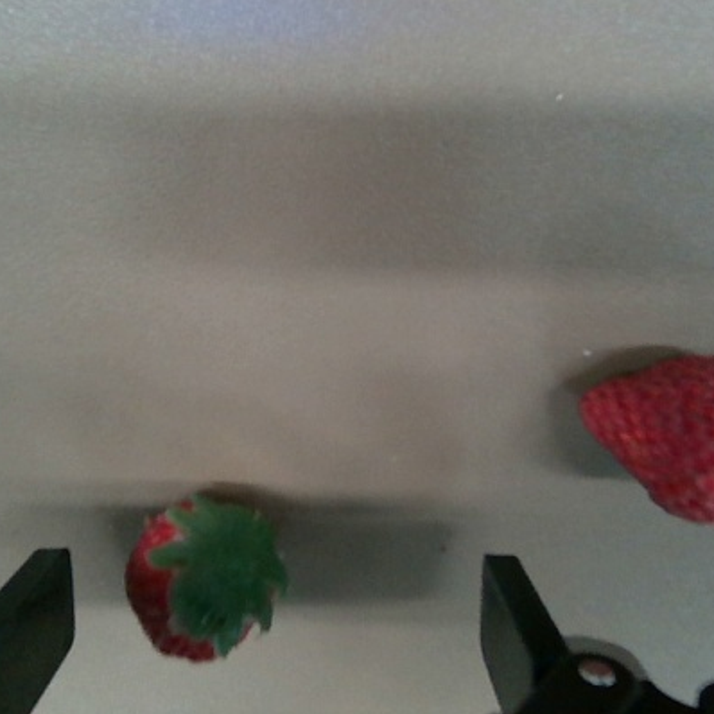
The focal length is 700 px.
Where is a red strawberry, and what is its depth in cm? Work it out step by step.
Position in the image: (709, 433)
Opposite edges: (676, 514), (707, 357)
Size in the image = sqrt((707 - 676)^2 + (514 - 357)^2) = 160 px
Real size ≈ 3.0 cm
Depth = focal length * real size / size in the image = 700 * 3.0 / 160 = 13.1 cm
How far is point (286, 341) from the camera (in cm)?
14.1
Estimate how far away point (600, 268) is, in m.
0.134
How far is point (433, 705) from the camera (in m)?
0.172
